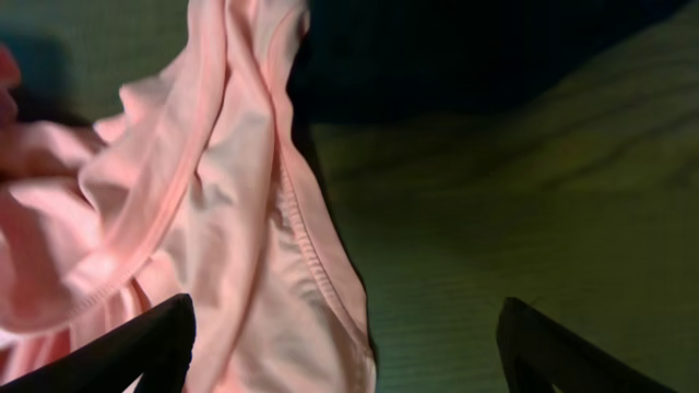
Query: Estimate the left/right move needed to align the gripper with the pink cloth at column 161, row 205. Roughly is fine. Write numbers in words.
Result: left: ten centimetres
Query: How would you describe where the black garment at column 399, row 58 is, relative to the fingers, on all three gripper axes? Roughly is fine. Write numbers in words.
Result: right: three centimetres, up: six centimetres, forward: twelve centimetres
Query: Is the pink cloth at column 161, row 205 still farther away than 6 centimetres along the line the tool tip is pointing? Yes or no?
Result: yes
